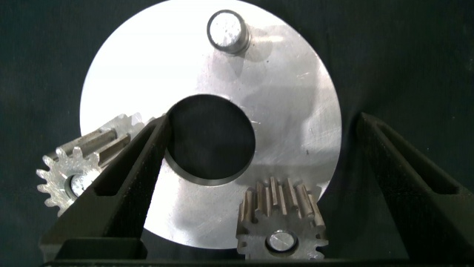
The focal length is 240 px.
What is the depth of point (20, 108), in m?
0.137
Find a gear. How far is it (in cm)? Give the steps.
Pixel: (280, 222)
Edge pixels: (238, 218), (321, 218)
Size in the image = 321 - 238 = 83 px
True size ≈ 3.7 cm
Depth = focal length * true size / size in the image = 240 * 3.7 / 83 = 10.7 cm
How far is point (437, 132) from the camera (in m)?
0.121
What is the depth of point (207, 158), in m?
0.134
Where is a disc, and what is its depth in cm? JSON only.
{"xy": [158, 65], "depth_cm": 11.3}
